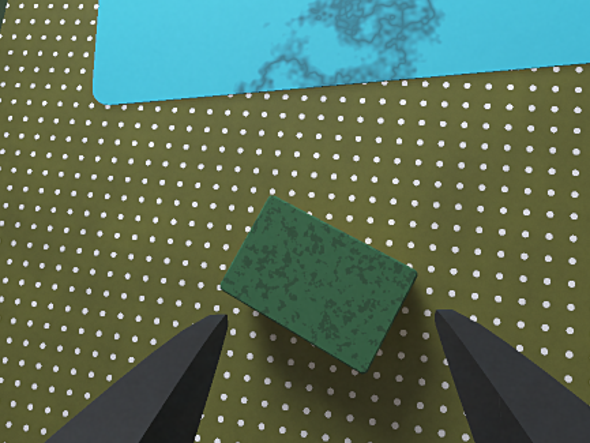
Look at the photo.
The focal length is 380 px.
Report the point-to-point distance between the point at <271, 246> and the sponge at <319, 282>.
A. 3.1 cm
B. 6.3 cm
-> A.
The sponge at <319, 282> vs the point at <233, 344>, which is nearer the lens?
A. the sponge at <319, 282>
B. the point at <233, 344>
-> A.
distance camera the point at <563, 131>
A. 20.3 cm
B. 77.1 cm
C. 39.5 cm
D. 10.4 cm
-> A.
